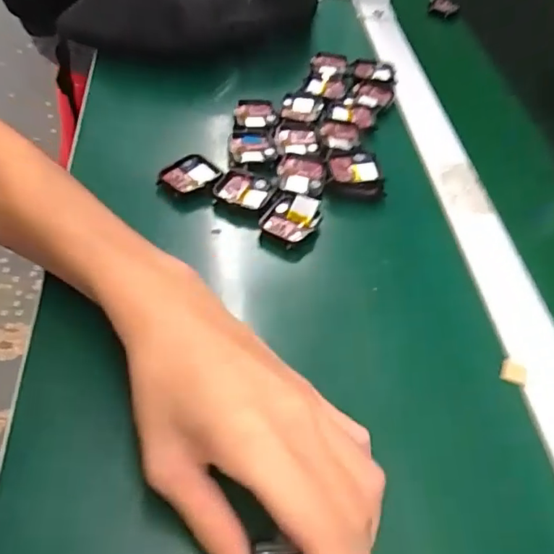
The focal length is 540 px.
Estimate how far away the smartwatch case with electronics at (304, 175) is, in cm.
43.7
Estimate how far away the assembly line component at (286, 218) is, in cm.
40.3
